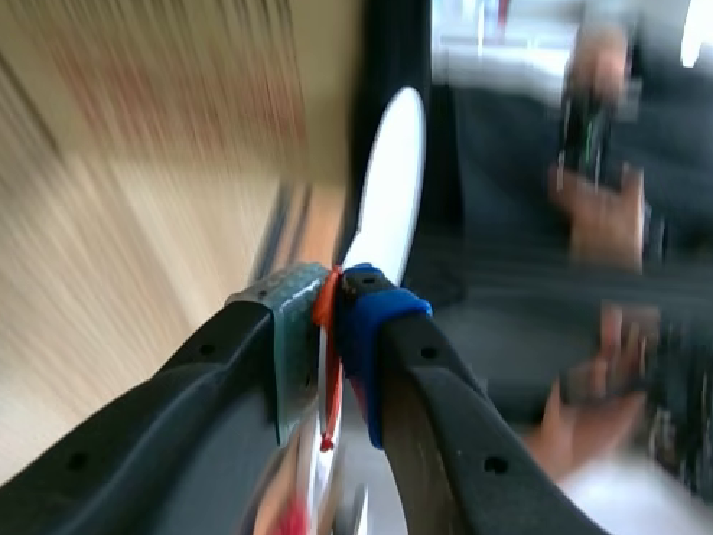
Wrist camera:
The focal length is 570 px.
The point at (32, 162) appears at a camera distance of 18.3 centimetres.
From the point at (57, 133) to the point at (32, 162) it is 1.2 centimetres.
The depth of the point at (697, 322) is 78.3 centimetres.
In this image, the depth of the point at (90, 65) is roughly 15.7 centimetres.
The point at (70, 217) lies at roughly 20.5 centimetres from the camera.
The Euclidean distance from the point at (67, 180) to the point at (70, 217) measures 1.3 centimetres.
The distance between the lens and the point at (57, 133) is 18.6 centimetres.
